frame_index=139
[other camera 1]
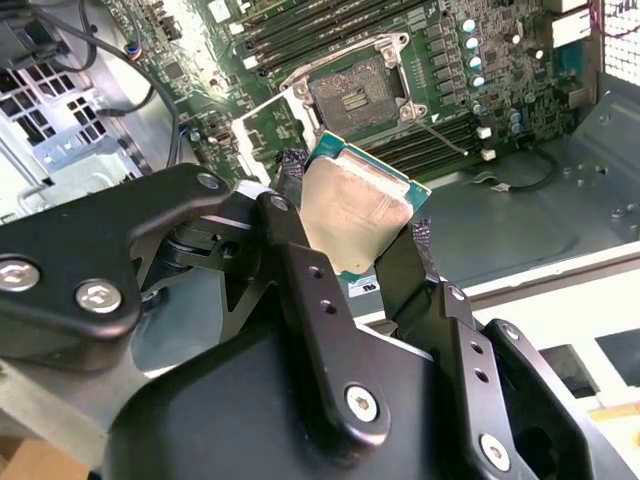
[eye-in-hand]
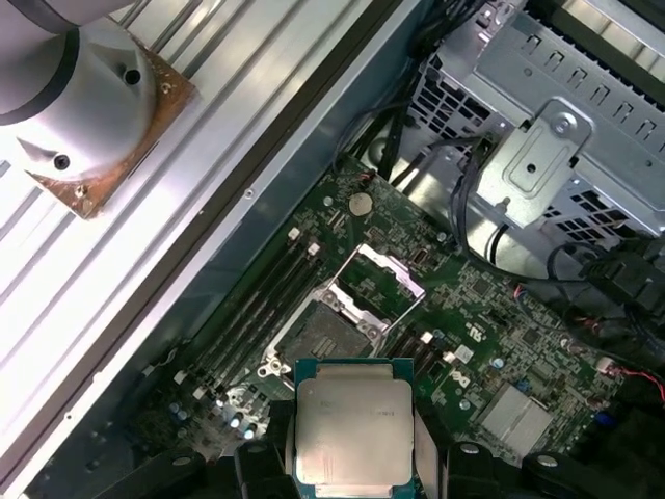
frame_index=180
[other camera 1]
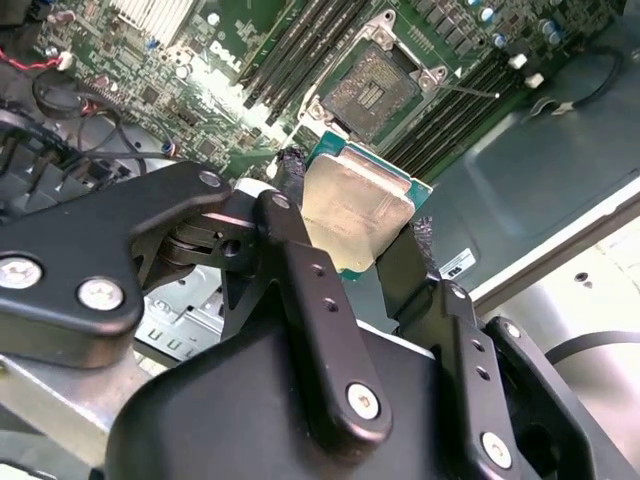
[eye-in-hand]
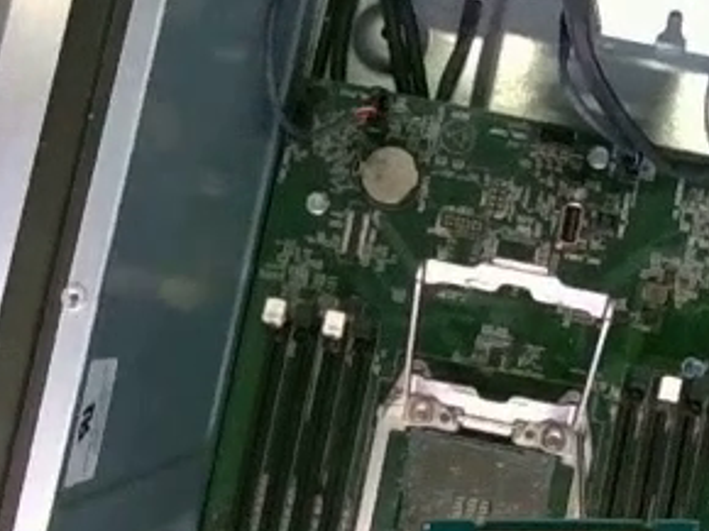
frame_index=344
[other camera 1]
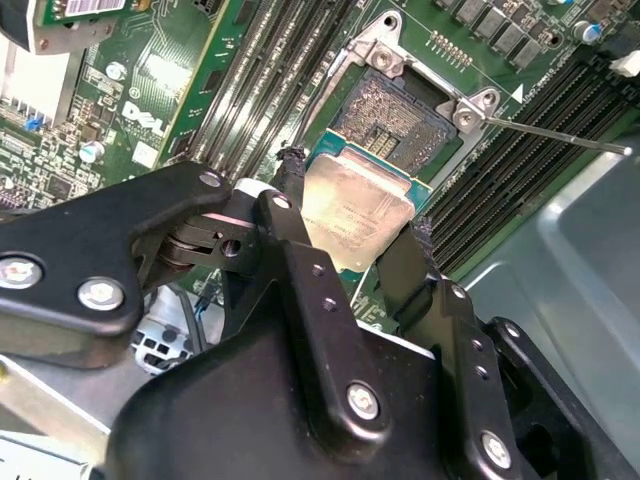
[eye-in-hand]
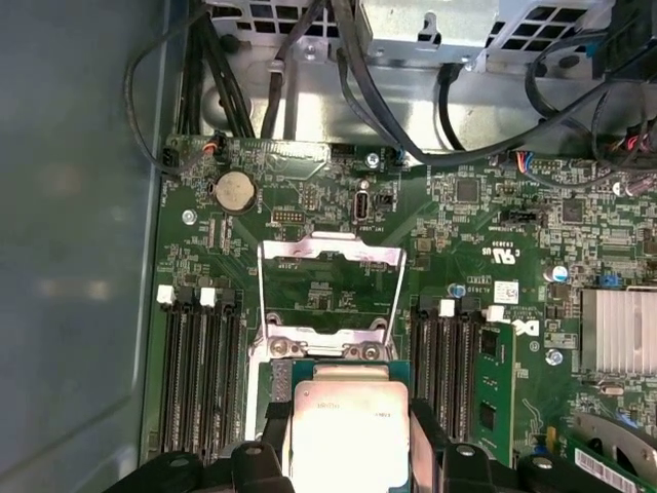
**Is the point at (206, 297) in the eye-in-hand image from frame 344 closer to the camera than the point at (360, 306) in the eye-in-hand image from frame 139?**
Yes

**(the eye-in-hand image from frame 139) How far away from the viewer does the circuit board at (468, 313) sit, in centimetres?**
34.5

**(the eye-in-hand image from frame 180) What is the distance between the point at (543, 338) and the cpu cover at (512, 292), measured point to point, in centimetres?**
2.0

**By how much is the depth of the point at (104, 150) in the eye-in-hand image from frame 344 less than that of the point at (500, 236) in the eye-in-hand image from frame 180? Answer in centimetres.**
17.9

